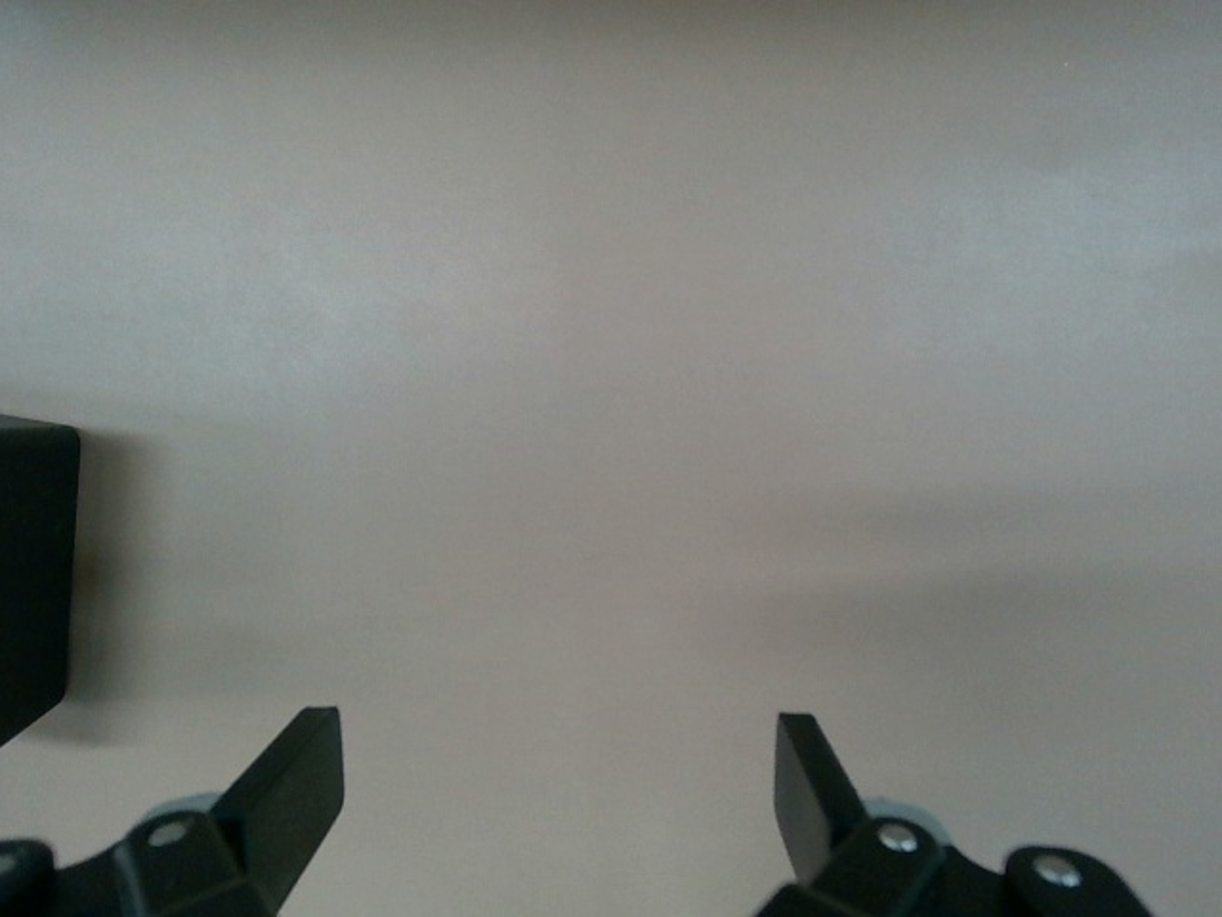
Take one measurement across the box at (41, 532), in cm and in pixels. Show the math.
True span: about 21.6 cm
Edges: (41, 423), (41, 717)
Apparent span = 717 - 423 = 294 px
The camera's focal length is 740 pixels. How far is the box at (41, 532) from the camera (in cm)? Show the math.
Distance from the camera = focal length * true span / apparent span = 740 * 21.6 / 294 = 54.4 cm
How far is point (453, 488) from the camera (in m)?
0.559
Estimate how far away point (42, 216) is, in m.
0.543
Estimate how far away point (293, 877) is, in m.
0.129
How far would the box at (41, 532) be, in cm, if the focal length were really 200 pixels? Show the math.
Distance from the camera = focal length * true span / apparent span = 200 * 21.6 / 294 = 14.7 cm
